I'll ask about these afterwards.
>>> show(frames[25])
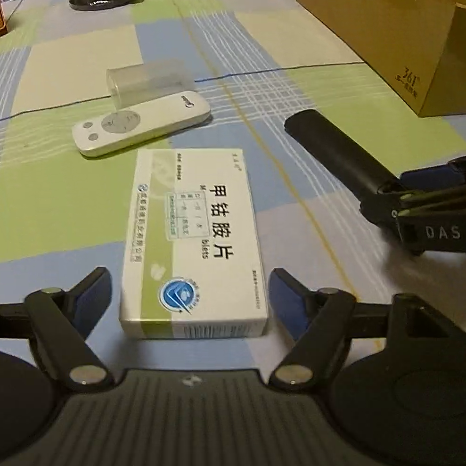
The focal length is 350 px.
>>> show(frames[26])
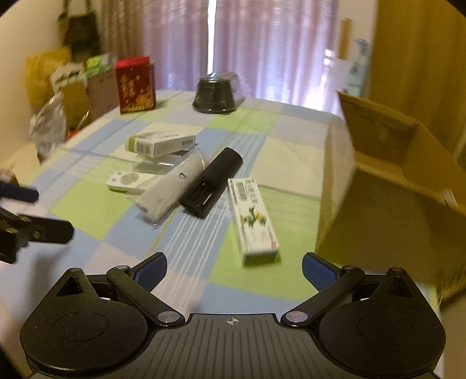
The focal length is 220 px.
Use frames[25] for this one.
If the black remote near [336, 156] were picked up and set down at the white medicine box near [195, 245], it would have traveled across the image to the left.
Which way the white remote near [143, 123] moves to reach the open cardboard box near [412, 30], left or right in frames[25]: right.
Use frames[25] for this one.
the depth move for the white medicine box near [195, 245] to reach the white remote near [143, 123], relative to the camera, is farther
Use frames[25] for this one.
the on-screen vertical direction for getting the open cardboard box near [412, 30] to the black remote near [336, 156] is down
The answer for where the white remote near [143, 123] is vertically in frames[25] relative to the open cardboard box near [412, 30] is down.
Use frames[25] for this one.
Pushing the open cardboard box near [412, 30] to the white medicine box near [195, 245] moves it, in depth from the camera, closer
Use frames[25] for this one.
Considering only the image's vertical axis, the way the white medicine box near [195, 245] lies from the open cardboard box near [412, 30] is down.
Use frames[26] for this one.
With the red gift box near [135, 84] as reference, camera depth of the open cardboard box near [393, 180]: closer.
